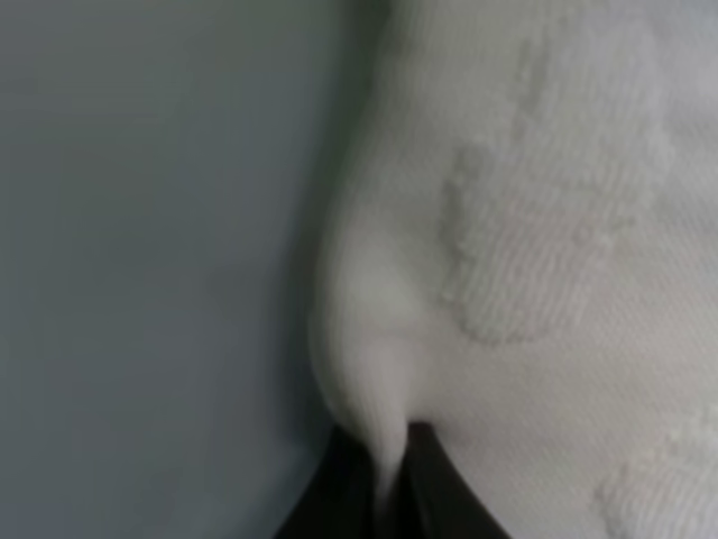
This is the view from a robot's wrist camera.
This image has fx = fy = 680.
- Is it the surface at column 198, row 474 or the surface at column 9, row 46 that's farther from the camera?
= surface at column 198, row 474
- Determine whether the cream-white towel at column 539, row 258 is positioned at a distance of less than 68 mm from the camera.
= No.
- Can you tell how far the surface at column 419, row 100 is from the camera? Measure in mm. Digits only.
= 103
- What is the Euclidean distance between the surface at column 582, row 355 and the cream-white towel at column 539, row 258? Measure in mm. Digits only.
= 18
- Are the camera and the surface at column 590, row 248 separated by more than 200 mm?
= No.
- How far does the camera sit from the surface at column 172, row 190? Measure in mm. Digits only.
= 105
